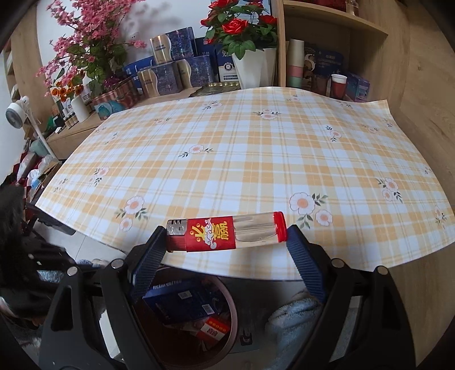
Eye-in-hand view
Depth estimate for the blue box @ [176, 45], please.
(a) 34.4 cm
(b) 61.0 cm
b
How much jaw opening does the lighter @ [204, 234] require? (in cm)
2.2 cm
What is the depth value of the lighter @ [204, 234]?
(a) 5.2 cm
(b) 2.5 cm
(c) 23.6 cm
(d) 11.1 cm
d
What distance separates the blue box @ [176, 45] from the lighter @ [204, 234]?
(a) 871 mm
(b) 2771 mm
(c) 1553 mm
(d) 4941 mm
a
